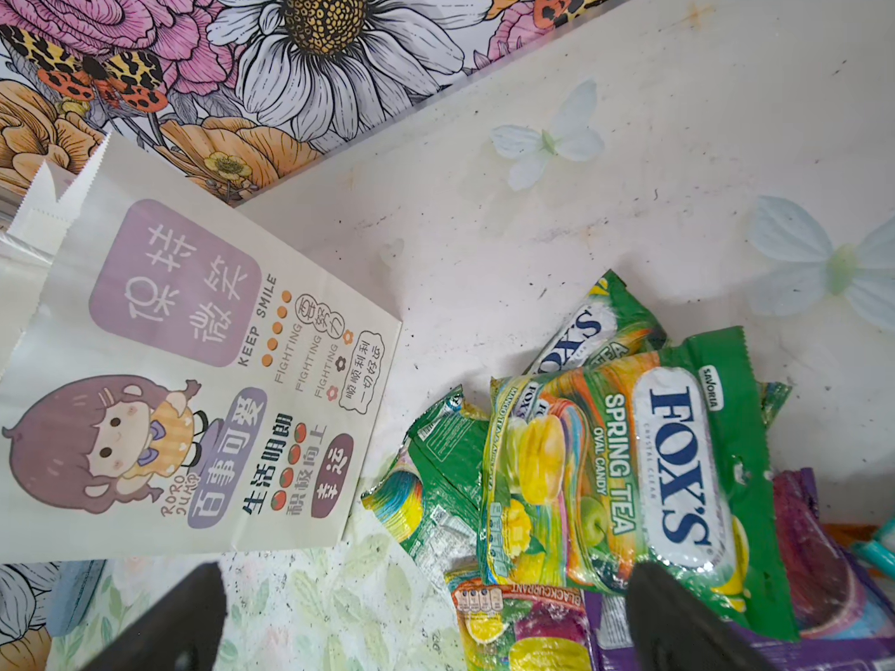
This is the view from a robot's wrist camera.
- closest to claw, the purple packet at (x=858, y=657) or the green packet at (x=625, y=449): The green packet
